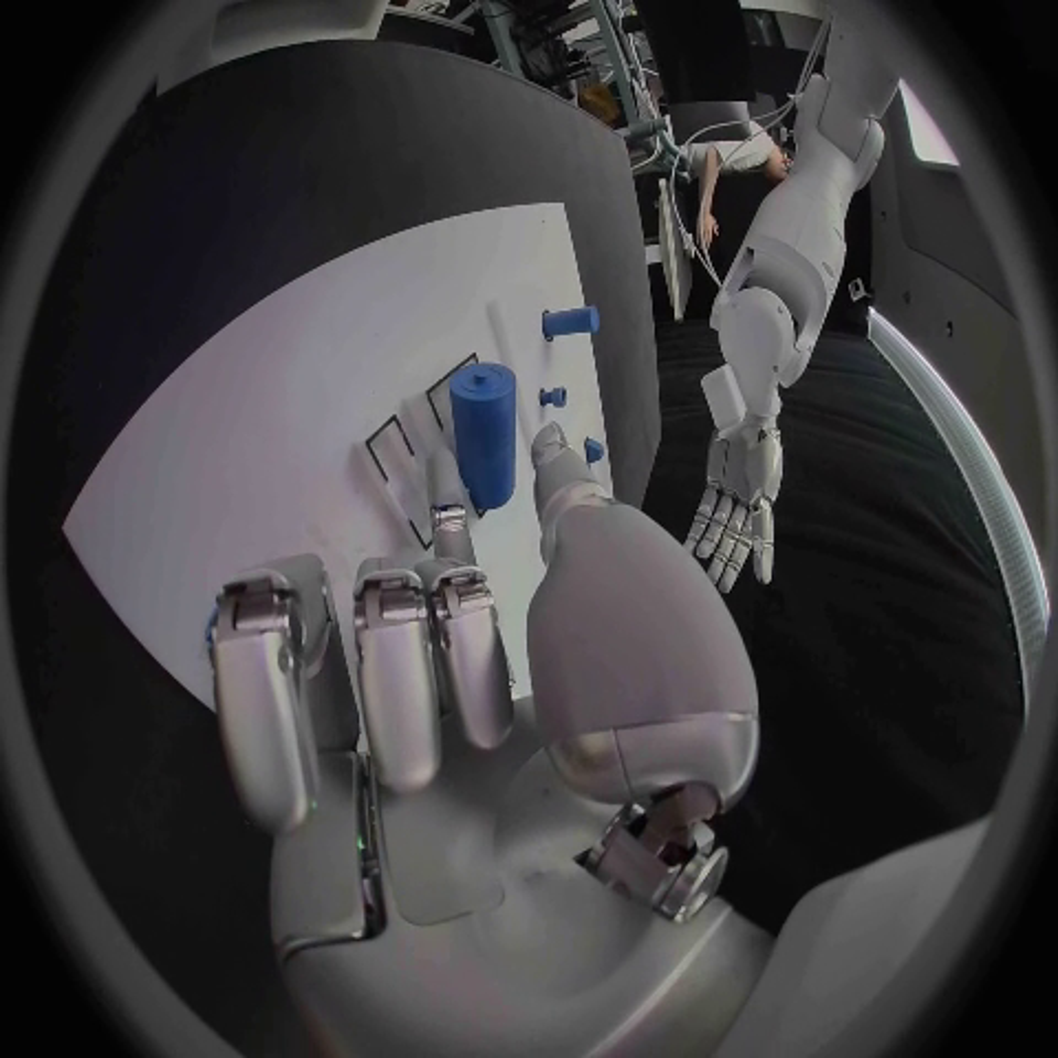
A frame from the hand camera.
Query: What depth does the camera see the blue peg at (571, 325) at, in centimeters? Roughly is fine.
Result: about 21 cm
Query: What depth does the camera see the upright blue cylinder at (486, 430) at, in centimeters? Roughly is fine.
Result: about 14 cm
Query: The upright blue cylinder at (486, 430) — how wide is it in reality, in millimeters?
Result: about 30 mm
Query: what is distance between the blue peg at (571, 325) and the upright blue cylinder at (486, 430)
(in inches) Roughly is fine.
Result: about 5 in
